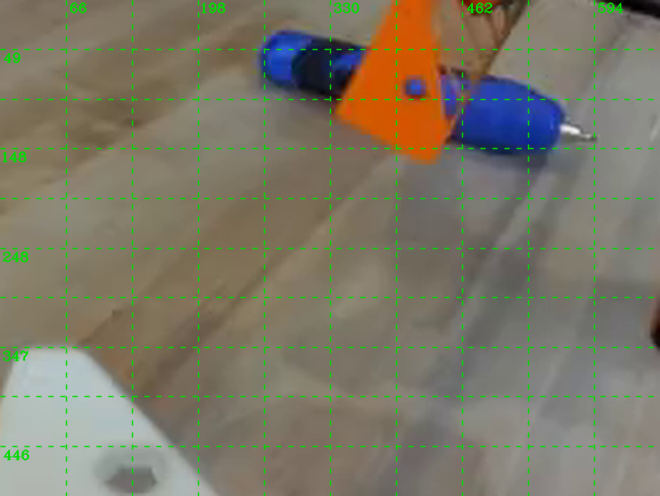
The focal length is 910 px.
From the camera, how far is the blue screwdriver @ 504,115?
59.6cm
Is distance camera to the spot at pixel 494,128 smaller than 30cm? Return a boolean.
False
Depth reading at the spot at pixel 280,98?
63.3cm
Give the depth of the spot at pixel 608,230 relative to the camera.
56.0cm
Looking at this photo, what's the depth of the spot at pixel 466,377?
42.9cm
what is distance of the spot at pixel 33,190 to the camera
48.9cm
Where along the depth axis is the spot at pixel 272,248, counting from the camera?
48.4cm
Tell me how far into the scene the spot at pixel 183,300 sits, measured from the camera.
43.7cm
